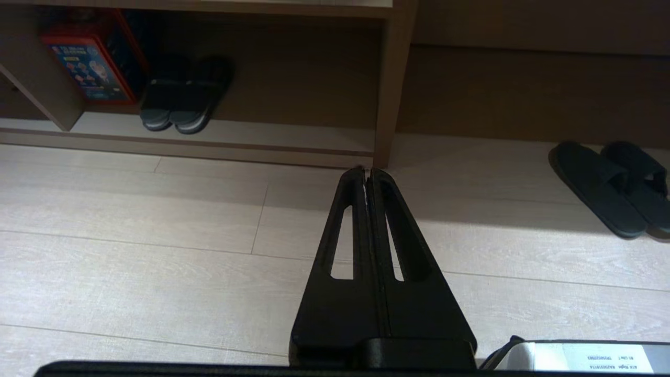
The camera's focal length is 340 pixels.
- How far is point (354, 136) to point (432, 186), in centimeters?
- Approx. 23.1 cm.
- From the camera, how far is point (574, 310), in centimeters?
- Approx. 68.5 cm.
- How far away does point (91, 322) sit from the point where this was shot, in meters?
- Approx. 0.692 m.
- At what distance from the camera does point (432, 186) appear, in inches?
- Approx. 33.3 in.
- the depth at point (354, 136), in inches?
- Approx. 33.1 in.
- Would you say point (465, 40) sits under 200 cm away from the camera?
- Yes.
